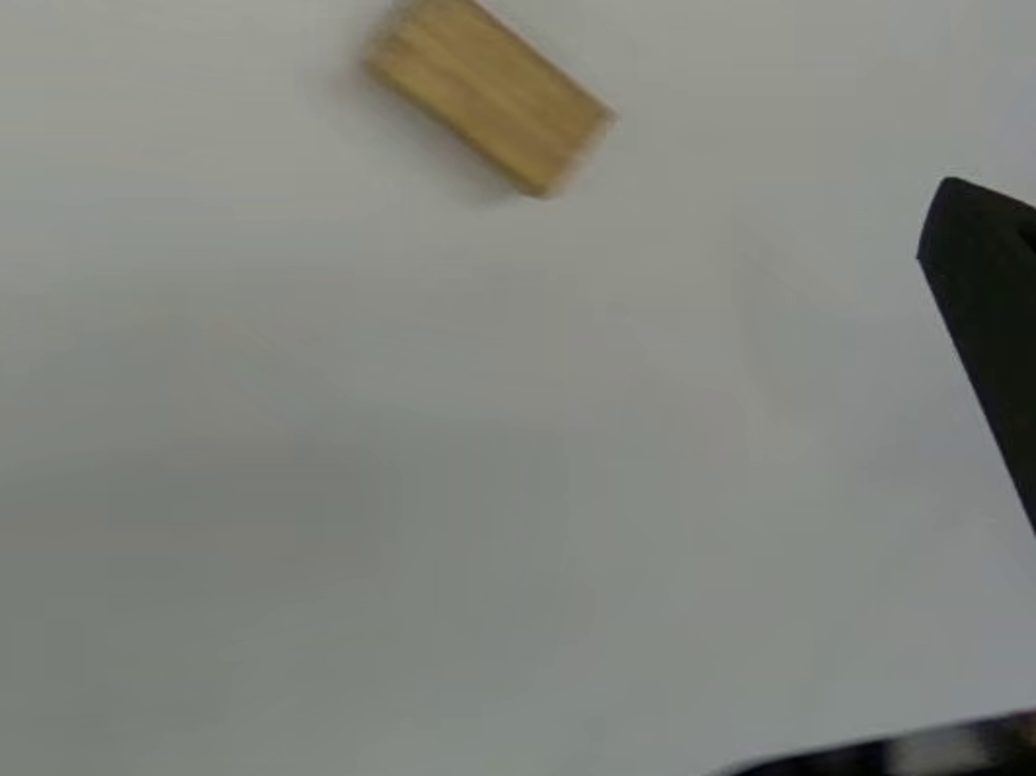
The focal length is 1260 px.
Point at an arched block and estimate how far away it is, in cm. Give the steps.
Location: (486, 82)
Edge pixels: (388, 12), (581, 165)
Size in pixels = √((581 − 388)² + (165 − 12)²) = 246 px
Physical size ≈ 6.4 cm
Distance from the camera = focal length × physical size / size in pixels = 1260 × 6.4 / 246 = 32.8 cm
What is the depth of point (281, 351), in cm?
35.9
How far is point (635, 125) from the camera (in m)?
0.365
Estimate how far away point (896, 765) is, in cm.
40.2
